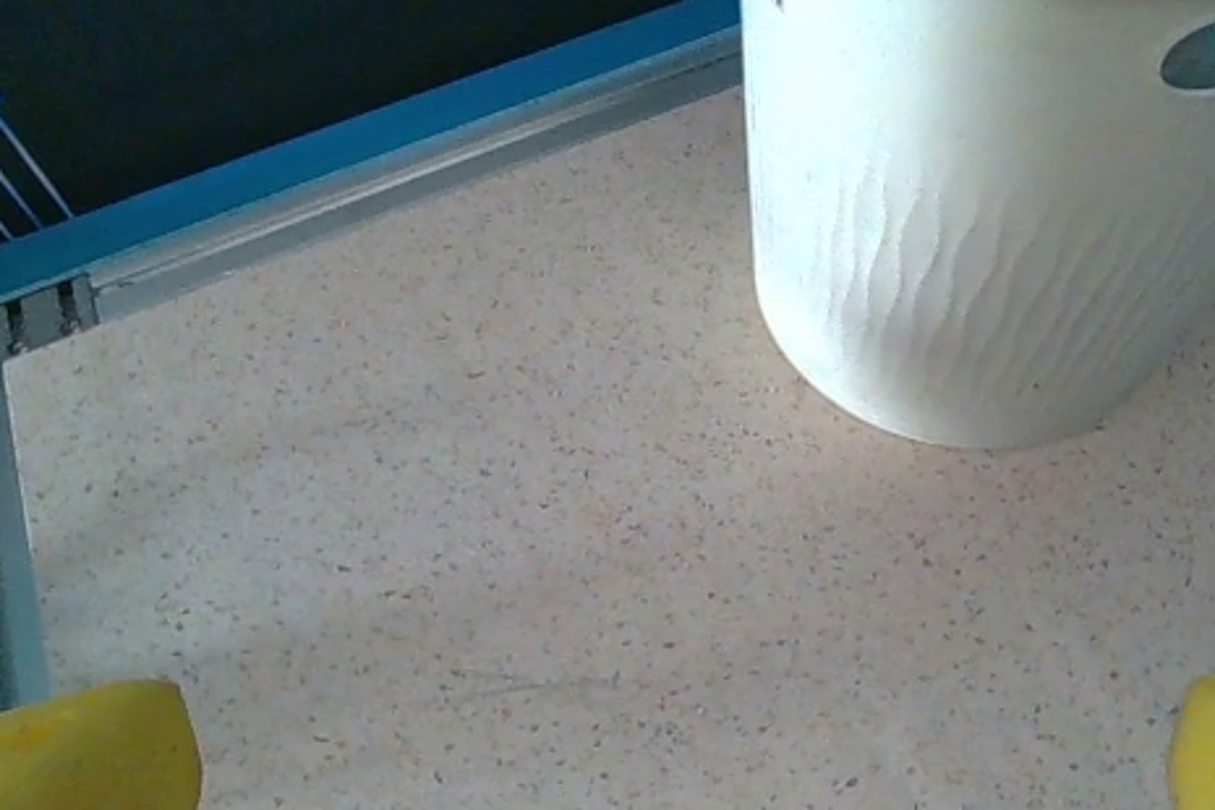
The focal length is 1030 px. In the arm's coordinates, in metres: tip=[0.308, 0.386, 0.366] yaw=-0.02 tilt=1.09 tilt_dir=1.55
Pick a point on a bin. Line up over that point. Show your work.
Bin: at (1036, 118)
Going straight down, the gripper lands: below the picture
Offset right in the picture ≈ 0.109 m
Offset up in the picture ≈ 0.213 m
Picture right, in the arm's axes = (cos(yaw), sin(yaw)) = (cos(-0.02), sin(-0.02)) = (1.000, -0.020)
Picture up, in the arm's axes = (-sin(yaw), cos(yaw)) = (0.020, 1.000)
Move = offset right × picture right + offset up × picture up = 0.109 × (1.000, -0.020) + 0.213 × (0.020, 1.000) = (0.113, 0.211) m
New position = tip + move = (0.308, 0.386) + (0.113, 0.211) = (0.421, 0.597) m
Length of the move = √(0.113² + 0.211²) = 0.239 m
Lined up to begin with (within 0.02 m)? 0.239 ≥ 0.02, so no
